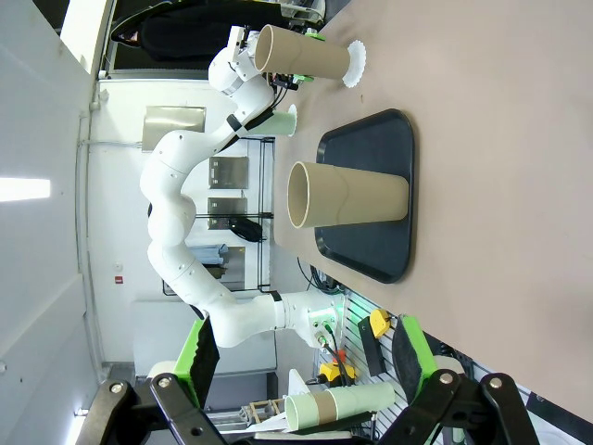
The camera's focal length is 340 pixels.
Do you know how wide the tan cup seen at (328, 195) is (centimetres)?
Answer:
Around 7.2 centimetres across.
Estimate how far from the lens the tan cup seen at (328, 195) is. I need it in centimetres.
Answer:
It's 39.8 centimetres away.
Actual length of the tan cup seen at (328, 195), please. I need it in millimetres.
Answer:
around 168 millimetres
